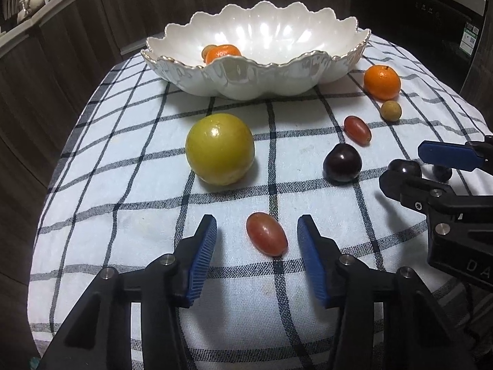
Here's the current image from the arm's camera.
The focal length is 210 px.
To turn away from the checked cloth near (124, 198), should the wrist camera pan right or left?
Answer:
right
Suppose a robot must pull the mandarin near (382, 82), not push it, so it ends up further off-centre in the image. Which side of the mandarin near (382, 82) should the gripper hold, left or right?
Answer:
right
Would a camera move just long enough to touch the reddish-brown oval fruit near (265, 232) be too short to touch the mandarin near (382, 82)?
Answer:
yes
If you set aside whichever of the mandarin near (382, 82) and the round yellow-green fruit near (219, 146) is farther from the camera, is the mandarin near (382, 82) what remains?
Answer:
no
Is a rightward move in the image the correct choice for getting from the reddish-brown oval fruit near (265, 232) to the mandarin near (382, 82)?
Answer:
yes
